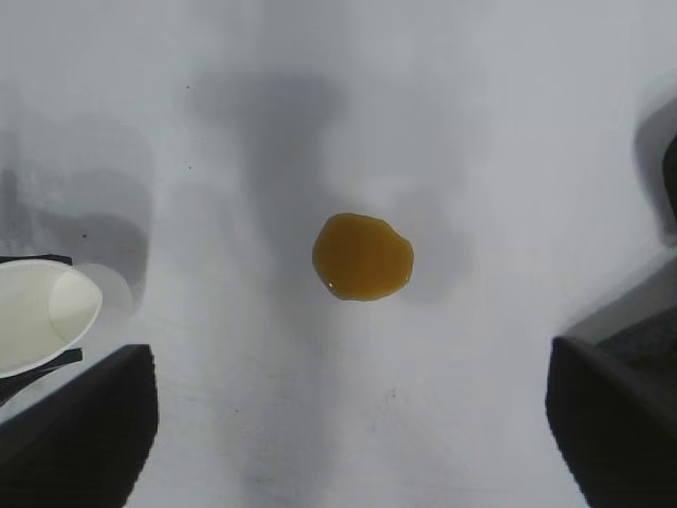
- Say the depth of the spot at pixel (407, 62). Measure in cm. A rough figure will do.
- about 32 cm
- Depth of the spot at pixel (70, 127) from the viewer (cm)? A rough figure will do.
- about 39 cm
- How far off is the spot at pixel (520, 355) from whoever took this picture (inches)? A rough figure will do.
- about 11 in
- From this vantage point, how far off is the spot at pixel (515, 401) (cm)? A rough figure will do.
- about 28 cm
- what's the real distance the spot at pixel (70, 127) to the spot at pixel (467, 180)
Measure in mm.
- about 283 mm
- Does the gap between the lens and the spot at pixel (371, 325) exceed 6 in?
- yes
